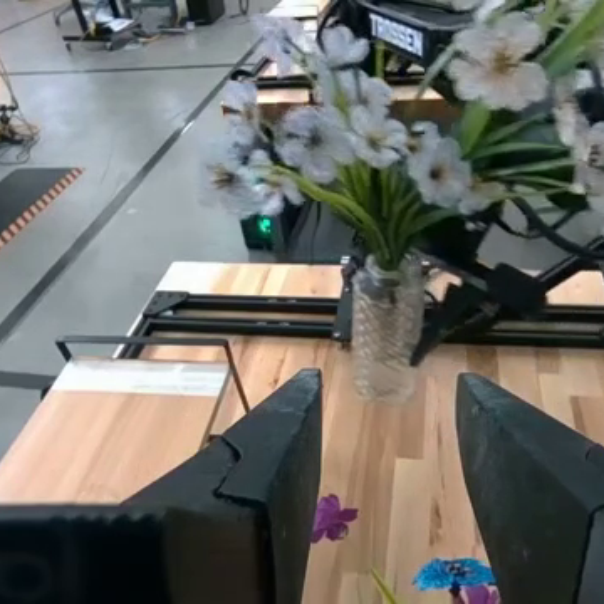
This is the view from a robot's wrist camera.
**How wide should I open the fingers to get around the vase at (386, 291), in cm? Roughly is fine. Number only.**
5

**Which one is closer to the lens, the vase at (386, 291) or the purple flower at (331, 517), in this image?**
vase

